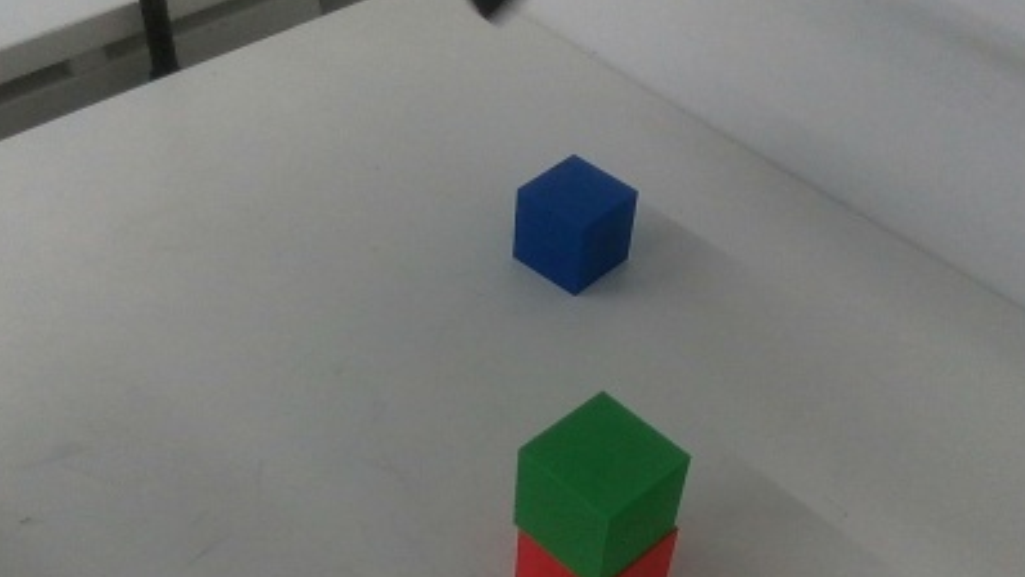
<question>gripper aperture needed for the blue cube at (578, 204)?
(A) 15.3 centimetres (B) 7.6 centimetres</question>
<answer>(B) 7.6 centimetres</answer>
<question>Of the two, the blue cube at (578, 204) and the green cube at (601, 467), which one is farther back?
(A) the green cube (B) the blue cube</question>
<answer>(B) the blue cube</answer>
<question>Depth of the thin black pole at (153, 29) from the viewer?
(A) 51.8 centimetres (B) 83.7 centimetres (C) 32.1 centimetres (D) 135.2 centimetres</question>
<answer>(B) 83.7 centimetres</answer>
